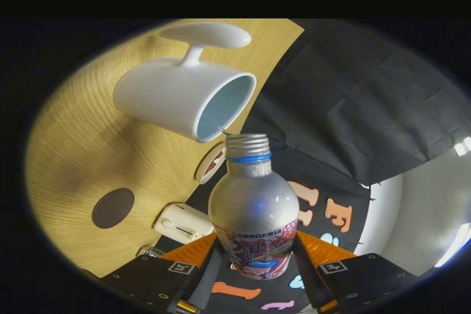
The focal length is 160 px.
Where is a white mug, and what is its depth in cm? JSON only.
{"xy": [191, 98], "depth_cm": 7.1}
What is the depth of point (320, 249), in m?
0.101
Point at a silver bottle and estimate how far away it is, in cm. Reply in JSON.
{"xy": [252, 203], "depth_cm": 9.5}
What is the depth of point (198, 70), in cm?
7.1
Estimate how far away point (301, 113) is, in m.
0.743
